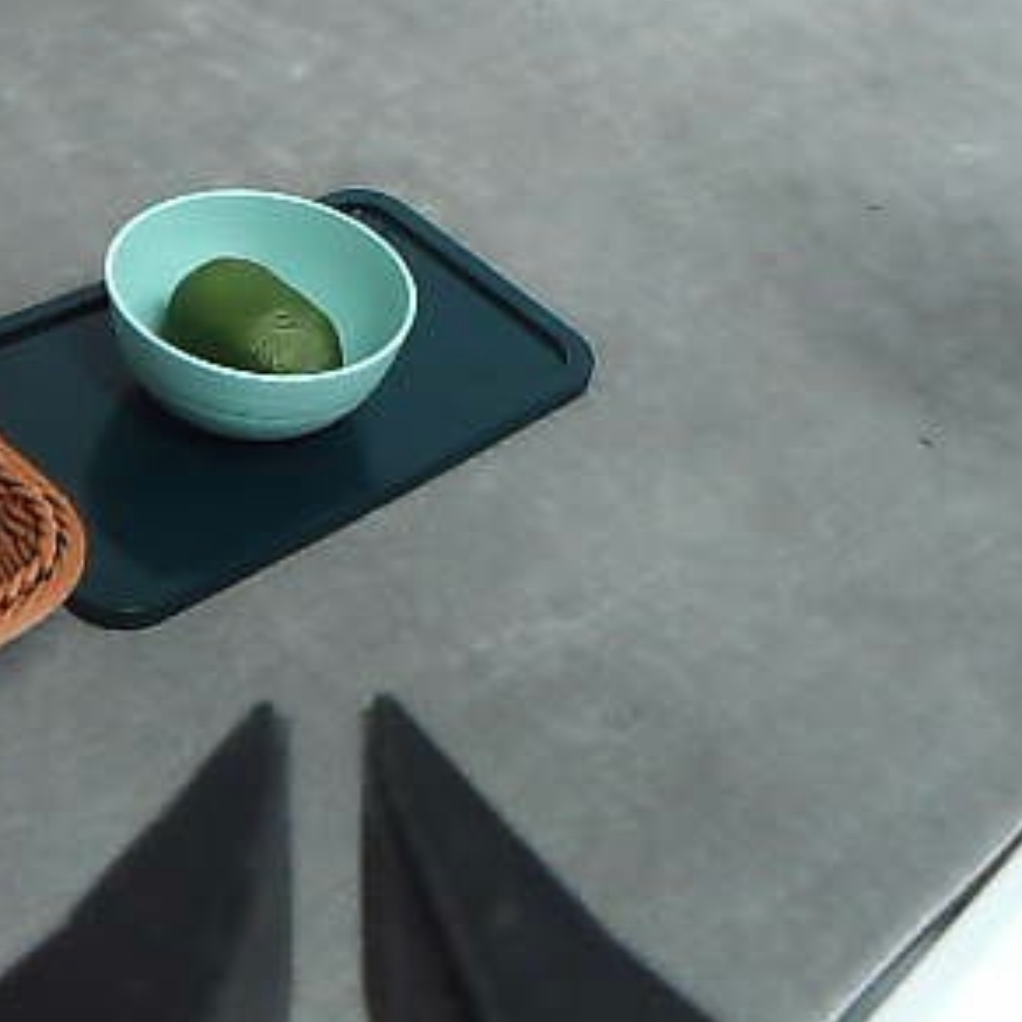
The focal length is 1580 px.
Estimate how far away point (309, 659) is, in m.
0.547
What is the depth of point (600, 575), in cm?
60.0
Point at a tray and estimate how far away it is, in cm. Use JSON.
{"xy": [442, 379], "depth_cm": 67.4}
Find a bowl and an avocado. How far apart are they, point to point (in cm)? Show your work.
Bowl: at (176, 246), depth: about 64.8 cm
Avocado: at (250, 320), depth: about 62.1 cm
Gap in the image plane: about 4.4 cm
Depth gap = 64.8 - 62.1 = 2.7 cm
Total distance = sqrt(gap in the image plane^2 + depth gap^2) = sqrt(4.4^2 + 2.7^2) = 5.2 cm
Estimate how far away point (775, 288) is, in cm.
76.4
